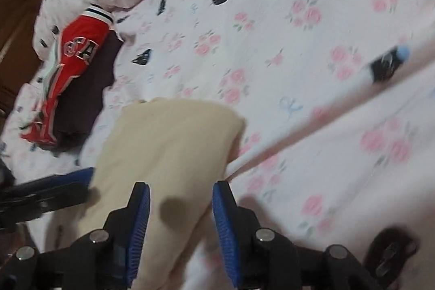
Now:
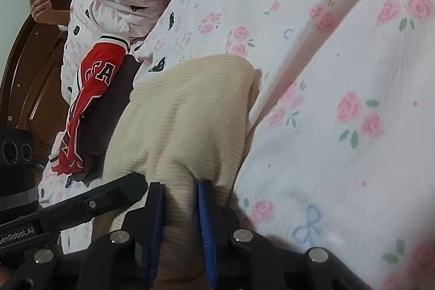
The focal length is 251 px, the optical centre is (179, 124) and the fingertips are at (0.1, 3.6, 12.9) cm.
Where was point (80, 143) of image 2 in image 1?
[55, 124]
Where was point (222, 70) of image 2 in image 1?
[213, 120]
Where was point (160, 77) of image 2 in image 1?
[152, 106]
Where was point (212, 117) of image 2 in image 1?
[196, 163]
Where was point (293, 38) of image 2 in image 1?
[286, 114]
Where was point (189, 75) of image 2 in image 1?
[181, 116]
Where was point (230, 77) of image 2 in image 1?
[218, 129]
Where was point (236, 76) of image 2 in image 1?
[224, 128]
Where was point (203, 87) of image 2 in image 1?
[192, 134]
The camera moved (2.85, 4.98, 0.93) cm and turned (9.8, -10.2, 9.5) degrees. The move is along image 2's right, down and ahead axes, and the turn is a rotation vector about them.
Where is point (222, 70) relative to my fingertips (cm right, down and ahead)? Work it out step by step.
In image 1: (213, 120)
Lens distortion: small
Corrected for the turn = (213, 120) rotated by (-9.8, 10.2, -9.5) degrees = (263, 154)
Shift in y = 154 - 70 = 84 px
Pixels from centre = 154 - 124 = 30 px
Depth = (focal length · move down - pixels from centre · move ahead) / shift = (251 · 4.98 - 30 · 0.93) / 84 = (1249.98 - 27.9) / 84 = 1222.08 / 84 = 14.5 cm
Right of the camera = (x - centre x) · depth / focal length = (222 - 179) · 14.5 / 251 = 2.5 cm
Down from the camera = (y - centre y) · depth / focal length = (70 - 124) · 14.5 / 251 = -3.1 cm
From the fingertips = (right, down, depth) - fingertips = (2.5, -3.1, 14.5) - (0.1, 3.6, 12.9) = (2.4, -6.7, 1.6) cm
Would closing now pinch that exact spot? no
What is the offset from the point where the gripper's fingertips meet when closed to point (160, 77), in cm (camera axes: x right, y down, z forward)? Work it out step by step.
In image 1: (152, 106)
Lens distortion: small
Corrected for the turn = (152, 106) rotated by (-9.8, 10.2, -9.5) degrees = (198, 150)
Shift in y = 150 - 77 = 73 px
Pixels from centre = 150 - 124 = 26 px
Depth = (focal length · move down - pixels from centre · move ahead) / shift = (251 · 4.98 - 26 · 0.93) / 73 = (1249.98 - 24.18) / 73 = 1225.8 / 73 = 16.8 cm
Right of the camera = (x - centre x) · depth / focal length = (160 - 179) · 16.8 / 251 = -1.3 cm
Down from the camera = (y - centre y) · depth / focal length = (77 - 124) · 16.8 / 251 = -3.1 cm
From the fingertips = (right, down, depth) - fingertips = (-1.3, -3.1, 16.8) - (0.1, 3.6, 12.9) = (-1.4, -6.7, 3.9) cm
Would closing now pinch that exact spot? no
